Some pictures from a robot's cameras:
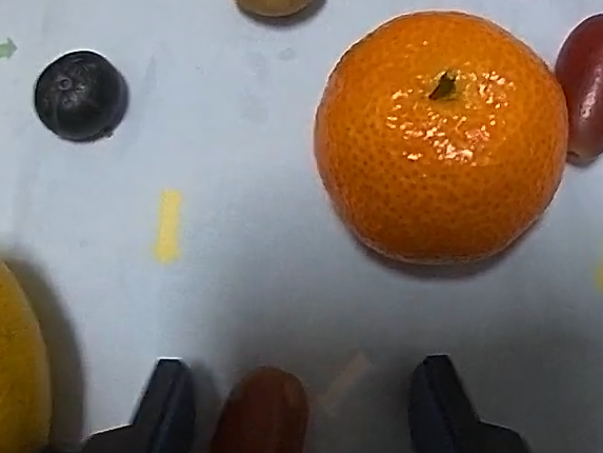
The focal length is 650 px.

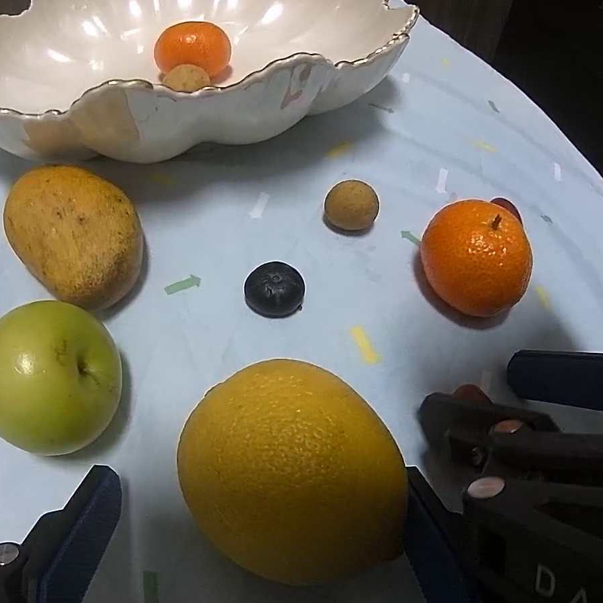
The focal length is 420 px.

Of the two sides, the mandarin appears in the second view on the right.
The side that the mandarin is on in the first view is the right.
